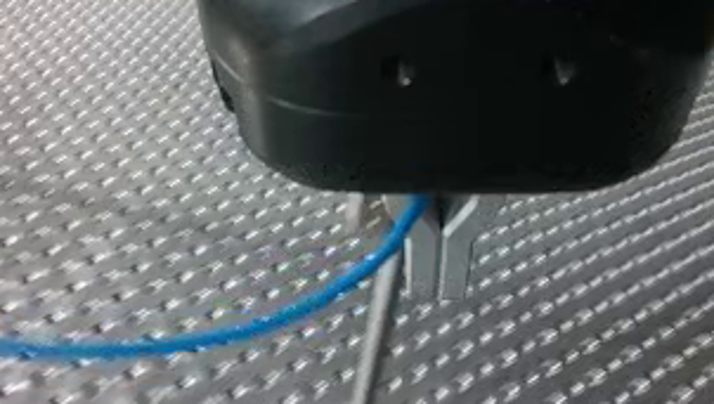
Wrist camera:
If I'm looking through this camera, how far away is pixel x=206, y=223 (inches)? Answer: Around 14.4 inches.
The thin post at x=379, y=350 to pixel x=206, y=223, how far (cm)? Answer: Looks like 15.9 centimetres.
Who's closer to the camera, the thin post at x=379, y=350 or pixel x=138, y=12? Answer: The closer one is the thin post at x=379, y=350.
